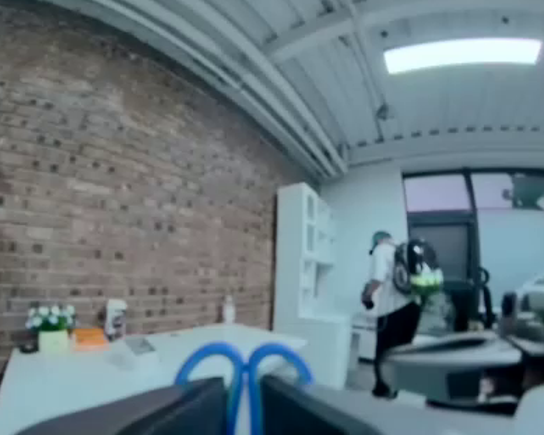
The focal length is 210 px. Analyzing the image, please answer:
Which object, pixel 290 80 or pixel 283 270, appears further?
pixel 290 80

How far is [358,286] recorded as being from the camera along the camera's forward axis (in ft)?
8.018

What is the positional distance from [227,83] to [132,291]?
1652 millimetres

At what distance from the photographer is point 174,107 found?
1227mm

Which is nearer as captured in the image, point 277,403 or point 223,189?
point 277,403

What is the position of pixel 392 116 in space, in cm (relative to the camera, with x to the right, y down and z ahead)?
(102.0, -88.7, 172.4)

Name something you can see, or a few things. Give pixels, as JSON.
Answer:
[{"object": "blue-handled metal scissors", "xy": [255, 417]}]

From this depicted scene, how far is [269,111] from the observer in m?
1.899

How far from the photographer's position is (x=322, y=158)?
2546 mm

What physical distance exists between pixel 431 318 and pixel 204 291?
97.09 inches

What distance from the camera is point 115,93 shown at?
2.983 ft

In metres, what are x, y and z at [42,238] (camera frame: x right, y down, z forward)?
(-0.888, 0.020, 0.548)

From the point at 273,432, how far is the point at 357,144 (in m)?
3.301

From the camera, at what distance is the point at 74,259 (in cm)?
64.0

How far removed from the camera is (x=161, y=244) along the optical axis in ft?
3.311

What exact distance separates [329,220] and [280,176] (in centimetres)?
73.2

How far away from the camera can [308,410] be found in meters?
0.056

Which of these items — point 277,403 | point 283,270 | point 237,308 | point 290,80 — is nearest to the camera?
point 277,403
